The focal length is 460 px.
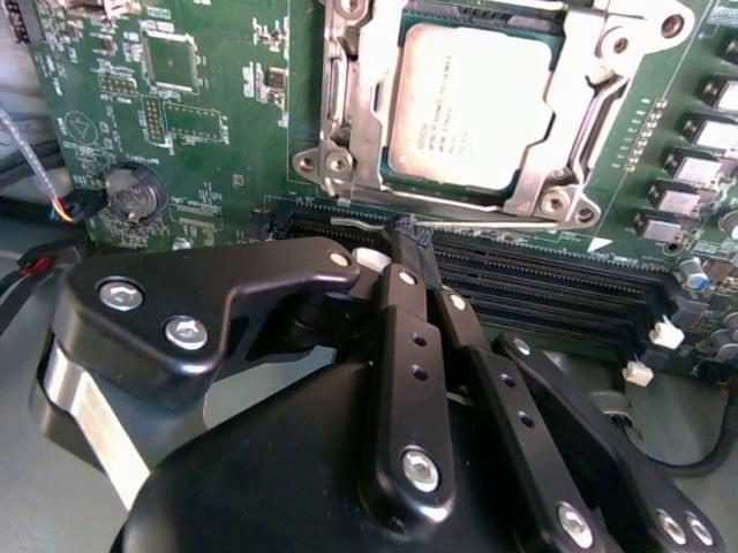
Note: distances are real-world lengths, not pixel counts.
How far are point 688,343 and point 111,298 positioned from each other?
0.637ft

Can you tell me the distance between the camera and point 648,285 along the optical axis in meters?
0.157

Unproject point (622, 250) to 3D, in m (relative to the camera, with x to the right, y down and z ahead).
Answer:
(0.087, -0.008, 0.155)

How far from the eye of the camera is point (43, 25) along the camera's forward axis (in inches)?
5.65

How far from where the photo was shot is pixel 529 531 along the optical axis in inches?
2.55

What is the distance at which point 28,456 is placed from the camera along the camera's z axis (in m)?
0.139

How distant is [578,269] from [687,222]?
35mm

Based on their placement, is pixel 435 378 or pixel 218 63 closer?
pixel 435 378

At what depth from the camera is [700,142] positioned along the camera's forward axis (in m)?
0.123

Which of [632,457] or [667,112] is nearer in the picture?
[632,457]

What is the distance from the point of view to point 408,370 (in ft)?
0.274

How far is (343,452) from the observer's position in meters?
0.070

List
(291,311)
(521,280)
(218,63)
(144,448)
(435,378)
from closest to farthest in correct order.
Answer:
(144,448), (435,378), (291,311), (218,63), (521,280)

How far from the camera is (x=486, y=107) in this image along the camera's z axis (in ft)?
0.416

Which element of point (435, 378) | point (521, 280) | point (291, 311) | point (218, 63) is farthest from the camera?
point (521, 280)

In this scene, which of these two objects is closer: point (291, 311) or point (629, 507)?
point (629, 507)

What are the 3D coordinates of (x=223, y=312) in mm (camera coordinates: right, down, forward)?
(-25, 7, 80)

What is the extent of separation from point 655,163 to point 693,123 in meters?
0.014

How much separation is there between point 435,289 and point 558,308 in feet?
0.215

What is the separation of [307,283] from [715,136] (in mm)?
116

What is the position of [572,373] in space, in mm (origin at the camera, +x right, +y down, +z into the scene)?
(82, 40, 181)

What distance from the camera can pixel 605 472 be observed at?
90mm

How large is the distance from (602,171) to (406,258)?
0.067 m
